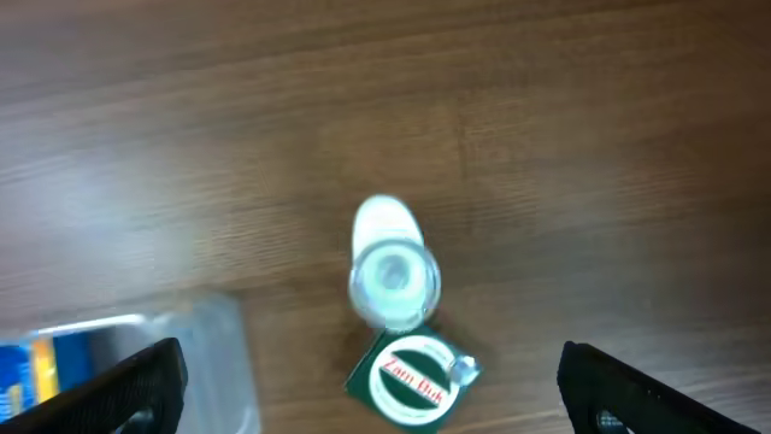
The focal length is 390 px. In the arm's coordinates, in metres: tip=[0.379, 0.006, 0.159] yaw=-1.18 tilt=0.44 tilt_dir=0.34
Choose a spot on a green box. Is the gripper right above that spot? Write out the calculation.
Green box: at (400, 383)
Spot straight below the gripper: (379, 319)
Error right in the picture ≈ 0.015 m
Error up in the picture ≈ -0.068 m
Picture right, in the arm's axes = (cos(yaw), sin(yaw)) = (cos(-1.18), sin(-1.18)) = (0.381, -0.925)
Picture up, in the arm's axes = (-sin(yaw), cos(yaw)) = (0.925, 0.381)
Move = error right × picture right + error up × picture up = 0.015 × (0.381, -0.925) + (-0.068) × (0.925, 0.381) = (-0.057, -0.040) m
Target = tip + move = (0.379, 0.006) + (-0.057, -0.040) = (0.322, -0.034) m
Length of the move = √((-0.057)² + (-0.040)²) = 0.070 m
Lined up (within 0.02 m)? 0.070 ≥ 0.02, so no
